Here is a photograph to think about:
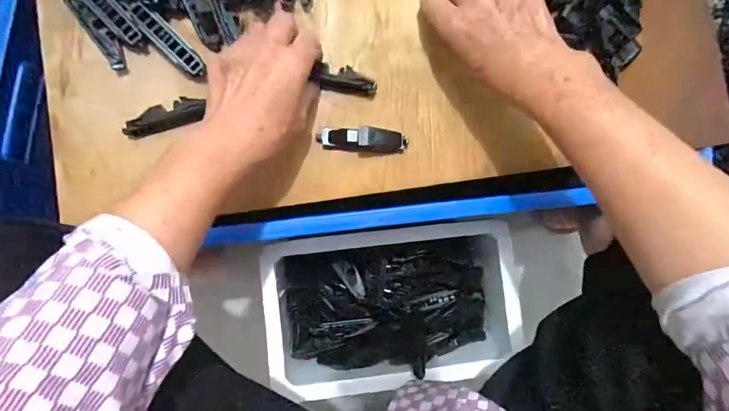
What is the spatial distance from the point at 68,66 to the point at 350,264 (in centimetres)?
35.4

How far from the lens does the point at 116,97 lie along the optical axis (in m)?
0.380

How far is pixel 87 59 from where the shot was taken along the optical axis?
14.76 inches

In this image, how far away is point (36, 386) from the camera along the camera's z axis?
18.9 cm

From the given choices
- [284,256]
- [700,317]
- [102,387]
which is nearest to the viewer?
[102,387]

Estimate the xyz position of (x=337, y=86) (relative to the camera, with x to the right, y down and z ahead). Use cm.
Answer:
(-2.5, -11.0, 38.3)

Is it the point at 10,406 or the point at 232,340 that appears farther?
the point at 232,340

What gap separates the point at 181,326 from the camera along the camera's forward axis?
25.6 centimetres

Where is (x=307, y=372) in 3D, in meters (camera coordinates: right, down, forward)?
(-0.067, 0.197, 0.486)

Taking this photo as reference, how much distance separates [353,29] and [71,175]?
0.289 metres

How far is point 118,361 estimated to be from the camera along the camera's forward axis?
0.218m

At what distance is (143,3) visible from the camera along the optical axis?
1.153 feet

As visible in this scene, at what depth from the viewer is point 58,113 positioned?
1.213ft

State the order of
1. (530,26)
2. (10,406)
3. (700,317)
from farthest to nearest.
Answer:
(530,26)
(700,317)
(10,406)

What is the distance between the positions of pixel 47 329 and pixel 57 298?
0.051 ft

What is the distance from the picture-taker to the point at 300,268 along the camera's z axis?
50.7 cm

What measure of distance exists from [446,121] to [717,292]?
0.788 feet

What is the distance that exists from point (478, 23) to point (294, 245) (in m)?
0.322

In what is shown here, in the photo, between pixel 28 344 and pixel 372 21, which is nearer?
pixel 28 344

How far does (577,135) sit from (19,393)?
1.113 ft

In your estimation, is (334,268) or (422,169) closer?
(422,169)

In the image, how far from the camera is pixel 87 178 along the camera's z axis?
0.371 m

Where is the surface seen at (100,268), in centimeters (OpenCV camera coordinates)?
(-14.1, 3.3, 21.9)
